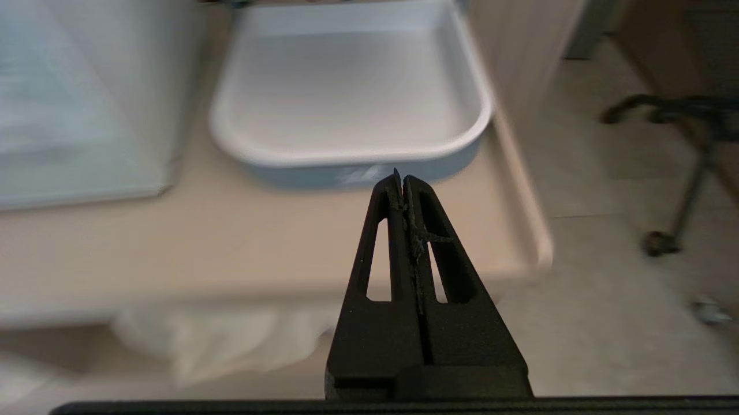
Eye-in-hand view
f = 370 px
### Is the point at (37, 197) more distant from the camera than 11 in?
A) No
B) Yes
B

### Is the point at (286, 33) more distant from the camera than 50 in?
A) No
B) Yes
A

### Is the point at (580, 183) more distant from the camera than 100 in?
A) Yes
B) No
B

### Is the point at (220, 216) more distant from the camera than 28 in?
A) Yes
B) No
B

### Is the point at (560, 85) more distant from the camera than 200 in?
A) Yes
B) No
B

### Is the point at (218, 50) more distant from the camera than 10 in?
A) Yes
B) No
A

